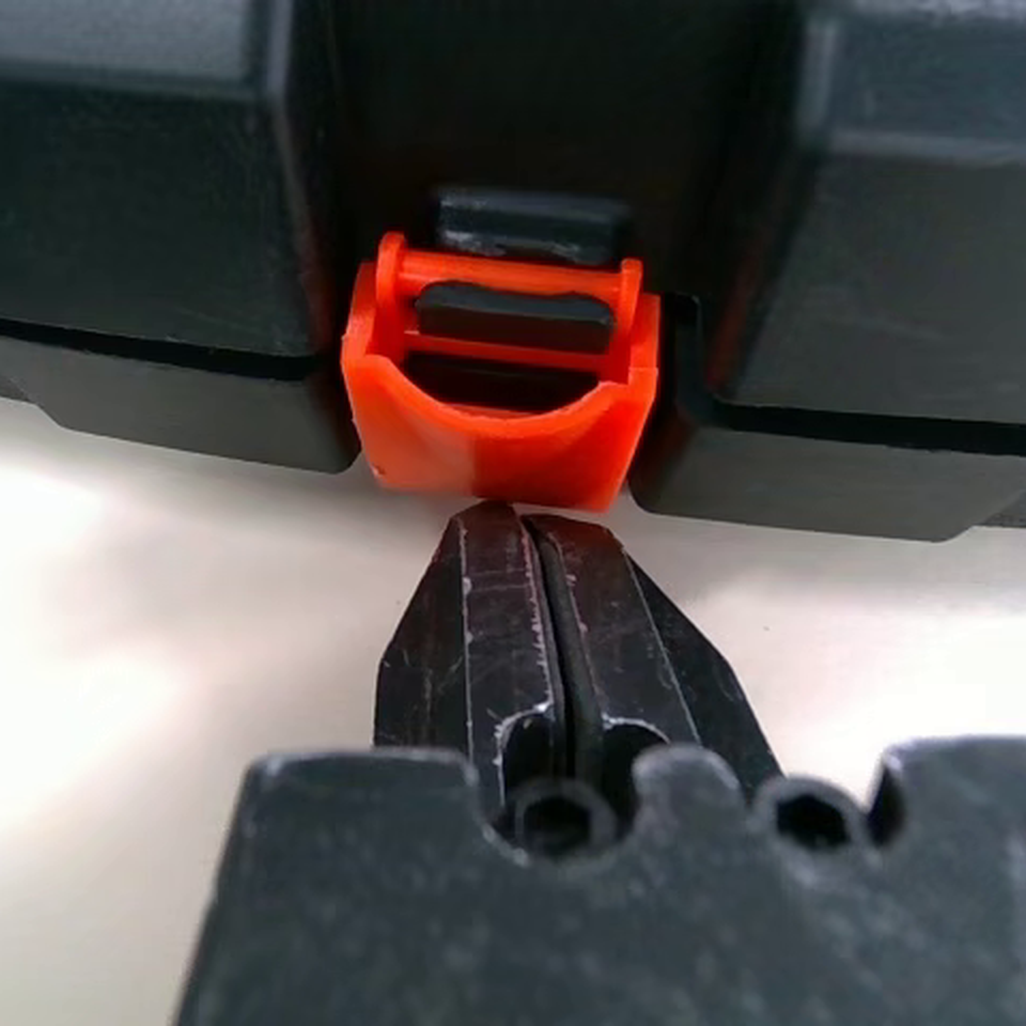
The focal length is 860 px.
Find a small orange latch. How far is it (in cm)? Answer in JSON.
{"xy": [531, 417], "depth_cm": 7.3}
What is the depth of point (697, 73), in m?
0.059
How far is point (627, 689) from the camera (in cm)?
6.2
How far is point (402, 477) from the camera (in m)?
0.085
